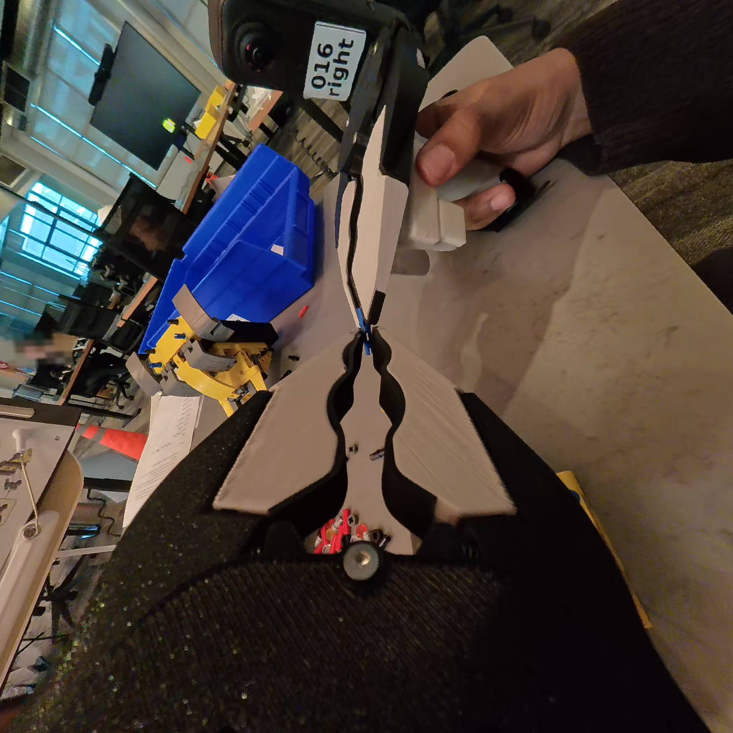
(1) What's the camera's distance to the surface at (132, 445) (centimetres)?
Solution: That's 245.9 cm.
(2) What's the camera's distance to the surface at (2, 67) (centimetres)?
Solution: That's 432.4 cm.
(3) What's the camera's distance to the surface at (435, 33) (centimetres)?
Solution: That's 191.4 cm.
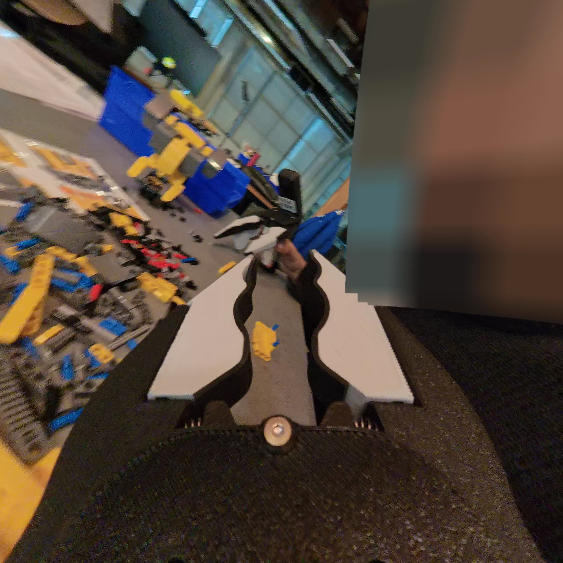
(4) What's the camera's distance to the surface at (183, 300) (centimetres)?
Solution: That's 25.0 cm.
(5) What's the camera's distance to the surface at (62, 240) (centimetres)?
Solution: That's 19.0 cm.
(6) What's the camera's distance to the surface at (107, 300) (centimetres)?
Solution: That's 18.2 cm.
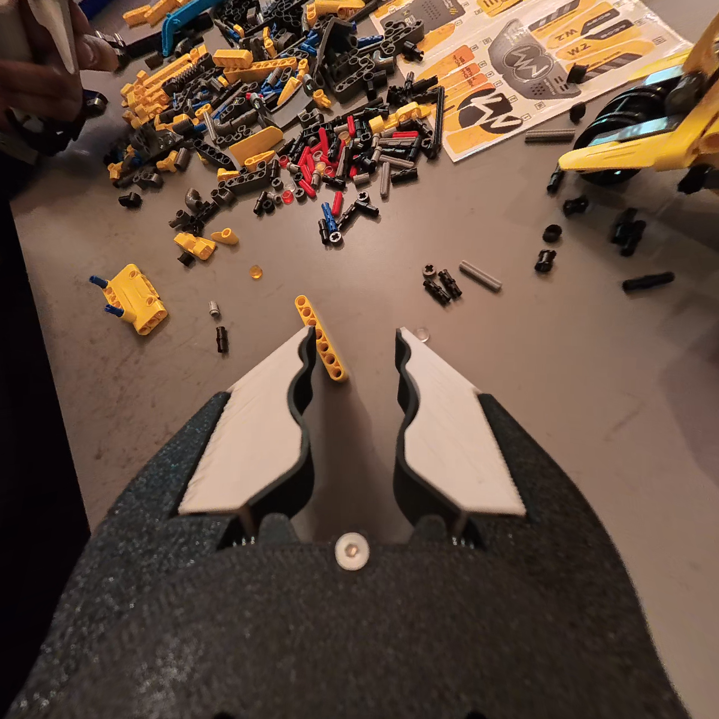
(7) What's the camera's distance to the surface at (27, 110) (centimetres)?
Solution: That's 24.9 cm.
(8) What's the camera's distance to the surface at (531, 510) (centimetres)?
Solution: That's 6.2 cm.
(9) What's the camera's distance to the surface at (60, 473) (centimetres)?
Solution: That's 21.9 cm.
